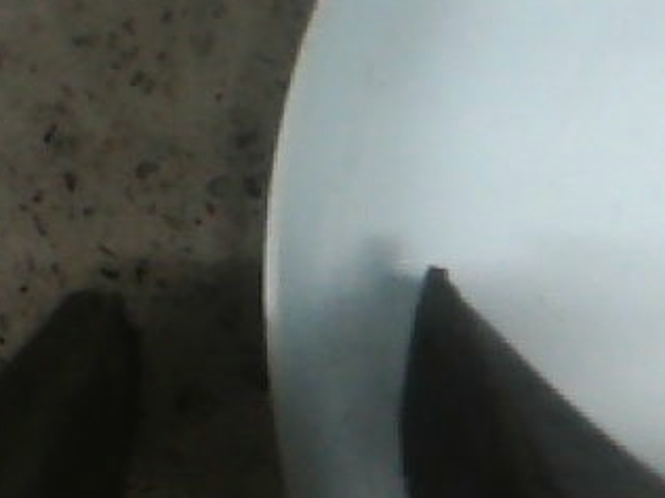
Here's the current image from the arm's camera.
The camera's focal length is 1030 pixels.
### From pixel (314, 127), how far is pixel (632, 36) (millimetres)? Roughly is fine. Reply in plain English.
~49 mm

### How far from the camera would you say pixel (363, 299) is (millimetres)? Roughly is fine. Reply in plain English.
About 128 mm from the camera.

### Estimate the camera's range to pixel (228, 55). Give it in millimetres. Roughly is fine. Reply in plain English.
I'd say 141 mm.

